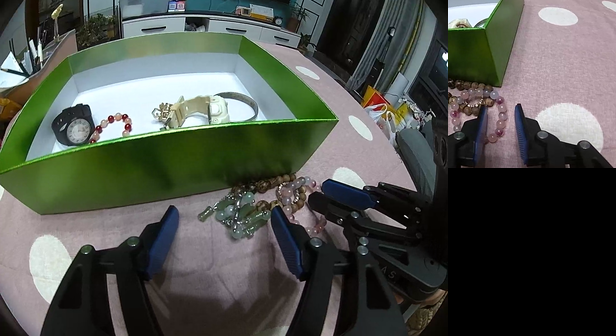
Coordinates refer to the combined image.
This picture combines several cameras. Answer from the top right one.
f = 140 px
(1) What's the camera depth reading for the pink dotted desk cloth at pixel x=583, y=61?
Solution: 17.1 cm
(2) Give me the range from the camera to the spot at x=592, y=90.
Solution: 14.8 cm
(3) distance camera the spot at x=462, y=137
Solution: 7.4 cm
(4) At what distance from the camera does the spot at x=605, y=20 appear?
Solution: 23.4 cm
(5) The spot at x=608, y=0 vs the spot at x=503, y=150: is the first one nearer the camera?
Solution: no
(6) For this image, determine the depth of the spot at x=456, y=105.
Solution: 12.1 cm
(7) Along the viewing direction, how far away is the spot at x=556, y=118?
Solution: 13.0 cm
